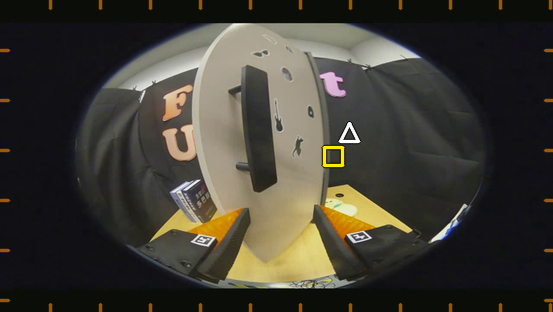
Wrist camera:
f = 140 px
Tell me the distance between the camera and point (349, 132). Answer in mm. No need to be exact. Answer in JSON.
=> {"answer_mm": 976}
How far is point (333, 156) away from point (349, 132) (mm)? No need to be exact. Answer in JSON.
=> {"answer_mm": 254}
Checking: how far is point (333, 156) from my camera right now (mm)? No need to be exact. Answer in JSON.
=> {"answer_mm": 1017}
